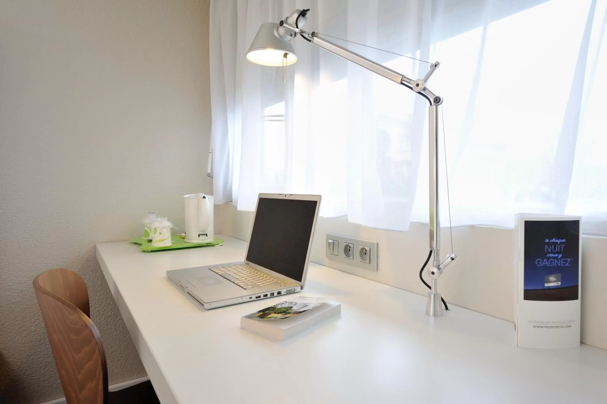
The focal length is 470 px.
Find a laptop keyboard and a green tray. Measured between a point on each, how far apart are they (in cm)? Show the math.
Laptop keyboard: at (247, 276), depth ≈ 123.0 cm
Green tray: at (175, 244), depth ≈ 180.8 cm
Gap in the image plane ≈ 35.1 cm
Depth gap = 180.8 − 123.0 = 57.8 cm
Distance = √(gap in the image plane² + depth gap²) = √(35.1² + 57.8²) = 67.6 cm
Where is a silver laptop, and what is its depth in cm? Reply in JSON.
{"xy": [262, 256], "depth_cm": 131.1}
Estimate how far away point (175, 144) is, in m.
2.149
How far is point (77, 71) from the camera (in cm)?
189.8
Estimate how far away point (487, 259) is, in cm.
98.0
